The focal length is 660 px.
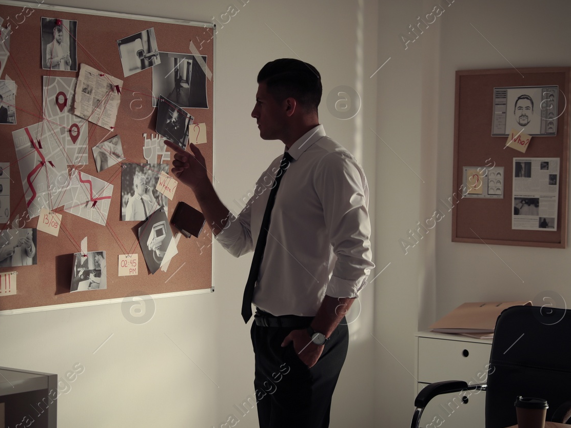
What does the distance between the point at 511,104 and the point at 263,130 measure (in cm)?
185

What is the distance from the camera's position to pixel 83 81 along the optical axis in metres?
2.47

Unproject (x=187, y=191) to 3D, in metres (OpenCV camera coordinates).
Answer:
(-0.42, -0.10, 2.82)

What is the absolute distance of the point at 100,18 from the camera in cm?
251

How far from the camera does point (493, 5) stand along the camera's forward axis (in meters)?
3.53

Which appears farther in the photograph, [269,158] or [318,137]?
[269,158]

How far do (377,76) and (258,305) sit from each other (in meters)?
2.00

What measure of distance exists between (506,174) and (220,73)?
160 centimetres

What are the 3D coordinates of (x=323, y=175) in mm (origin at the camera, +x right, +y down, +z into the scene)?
(113, -116, 2003)

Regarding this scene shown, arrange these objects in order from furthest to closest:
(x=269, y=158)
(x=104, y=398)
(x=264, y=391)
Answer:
(x=269, y=158) > (x=104, y=398) > (x=264, y=391)

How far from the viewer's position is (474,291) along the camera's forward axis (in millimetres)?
3623

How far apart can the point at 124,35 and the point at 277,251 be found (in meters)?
1.15

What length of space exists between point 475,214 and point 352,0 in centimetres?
132

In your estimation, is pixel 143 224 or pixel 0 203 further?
pixel 143 224

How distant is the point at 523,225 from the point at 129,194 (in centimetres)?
203

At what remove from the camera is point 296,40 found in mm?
3265

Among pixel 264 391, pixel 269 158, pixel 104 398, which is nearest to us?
pixel 264 391

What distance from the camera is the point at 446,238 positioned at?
3.69m

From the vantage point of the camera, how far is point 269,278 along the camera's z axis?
6.84 ft

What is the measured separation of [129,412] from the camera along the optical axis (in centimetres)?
268

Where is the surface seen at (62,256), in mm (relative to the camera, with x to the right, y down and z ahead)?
(-839, 159, 2452)

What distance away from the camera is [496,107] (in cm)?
352
